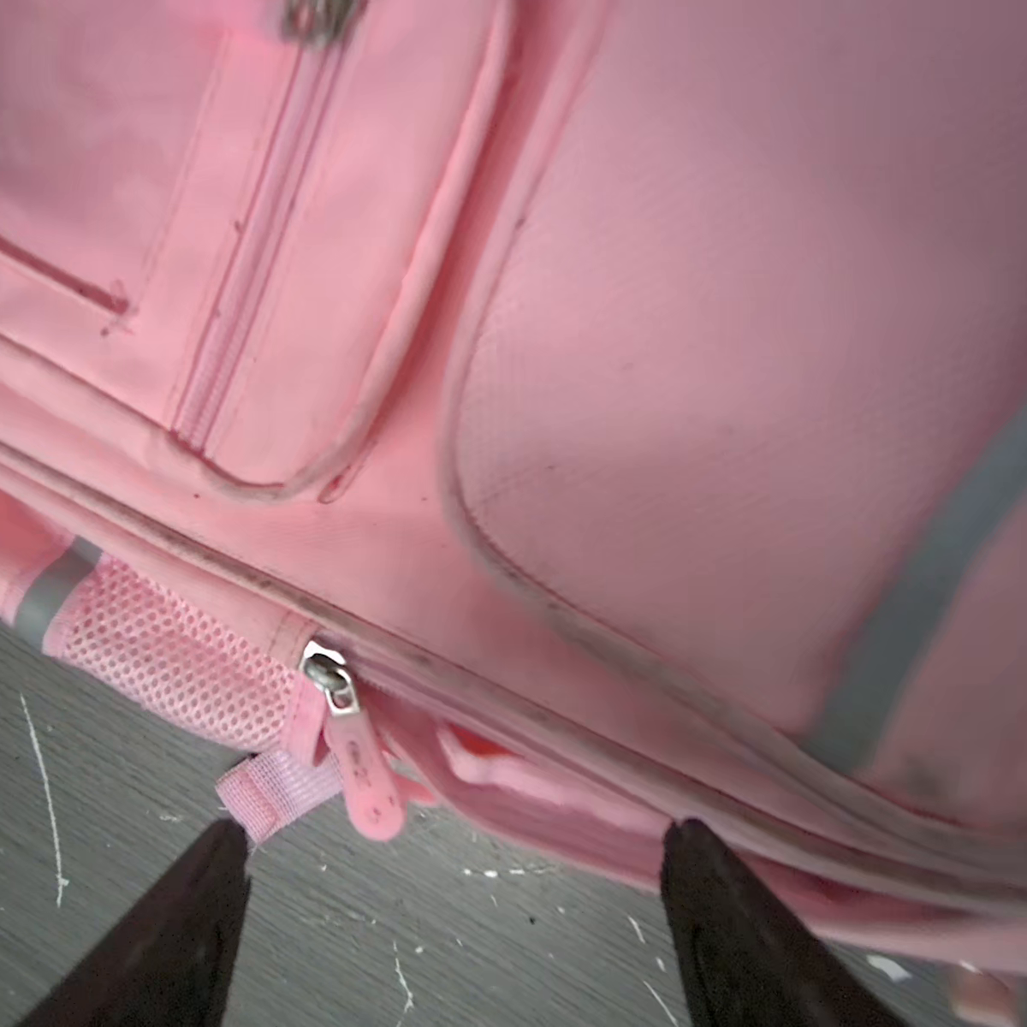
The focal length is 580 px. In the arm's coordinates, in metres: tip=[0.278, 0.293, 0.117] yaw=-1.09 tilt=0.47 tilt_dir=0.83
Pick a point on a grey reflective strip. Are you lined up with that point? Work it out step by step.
Grey reflective strip: at (955, 529)
Where the gripper would land: (486, 745)
Gap right in the image ≈ 0.085 m
Gap up in the image ≈ 0.048 m
Image right, in the arm's axes = (cos(yaw), sin(yaw)) = (cos(-1.09), sin(-1.09)) = (0.462, -0.887)
Image up, in the arm's axes = (-sin(yaw), cos(yaw)) = (0.887, 0.462)
Move = gap right * image right + gap up * image up = 0.085 * (0.462, -0.887) + 0.048 * (0.887, 0.462) = (0.082, -0.053) m
Goal = tip + move = (0.278, 0.293) + (0.082, -0.053) = (0.360, 0.240) m
Distance to move = sqrt(0.082^2 + (-0.053)^2) = 0.098 m
Lined up (within 0.02 m)? 0.098 >= 0.02, so no
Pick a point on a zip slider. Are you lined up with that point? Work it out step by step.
Zip slider: at (373, 800)
Where the gripper would land: (486, 745)
Gap right in the image ≈ -0.025 m
Gap up in the image ≈ -0.012 m
Image right, in the arm's axes = (cos(yaw), sin(yaw)) = (cos(-1.09), sin(-1.09)) = (0.462, -0.887)
Image up, in the arm's axes = (-sin(yaw), cos(yaw)) = (0.887, 0.462)
Move = gap right * image right + gap up * image up = -0.025 * (0.462, -0.887) + (-0.012) * (0.887, 0.462) = (-0.022, 0.017) m
Goal = tip + move = (0.278, 0.293) + (-0.022, 0.017) = (0.256, 0.310) m
Distance to move = sqrt((-0.022)^2 + 0.017^2) = 0.028 m
Lined up (within 0.02 m)? 0.028 >= 0.02, so no
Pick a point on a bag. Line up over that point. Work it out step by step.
Bag: at (613, 418)
Where the gripper would land: (486, 745)
Gap right in the image ≈ 0.026 m
Gap up in the image ≈ 0.068 m
Image right, in the arm's axes = (cos(yaw), sin(yaw)) = (cos(-1.09), sin(-1.09)) = (0.462, -0.887)
Image up, in the arm's axes = (-sin(yaw), cos(yaw)) = (0.887, 0.462)
Move = gap right * image right + gap up * image up = 0.026 * (0.462, -0.887) + 0.068 * (0.887, 0.462) = (0.072, 0.008) m
Goal = tip + move = (0.278, 0.293) + (0.072, 0.008) = (0.350, 0.301) m
Distance to move = sqrt(0.072^2 + 0.008^2) = 0.072 m
Lined up before moving (within 0.02 m)? 0.072 >= 0.02, so no
